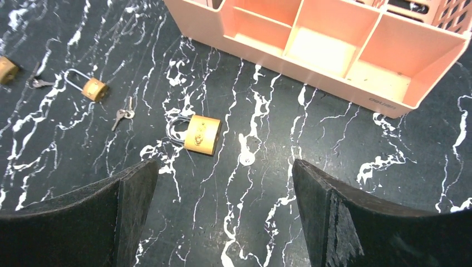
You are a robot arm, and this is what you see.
Camera distance of the key at 120,113? -> 35.1 cm
Camera distance of the padlock at 203,129? -> 31.4 cm
left or right of the jaws: the padlock at 203,129 -> Left
How should I move, left or right, to get my gripper in line with the key at 120,113? -> Left
